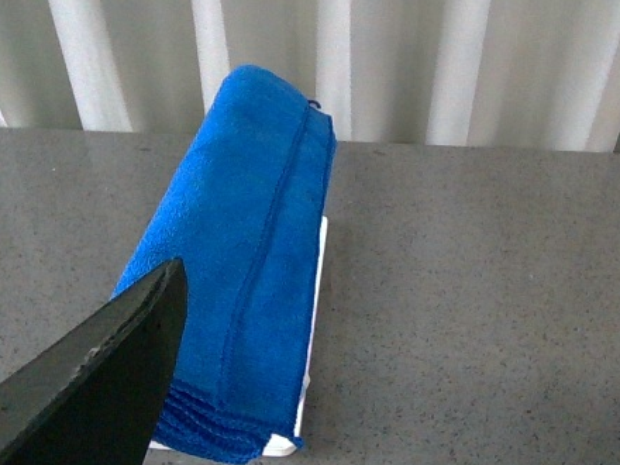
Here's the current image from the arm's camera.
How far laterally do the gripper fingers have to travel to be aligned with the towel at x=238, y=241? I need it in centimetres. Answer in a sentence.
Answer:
Measured left/right from the fingertips, the towel at x=238, y=241 sits 7.8cm to the left.
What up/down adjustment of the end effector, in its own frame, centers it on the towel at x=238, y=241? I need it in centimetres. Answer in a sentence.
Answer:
The TCP, moving up or down in the gripper frame to center on the towel at x=238, y=241, needs to go 13.2cm down.
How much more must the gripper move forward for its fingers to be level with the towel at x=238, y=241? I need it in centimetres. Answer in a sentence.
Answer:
Moving straight along its axis, the tool tip reaches the level of the towel at x=238, y=241 after 18.3cm.
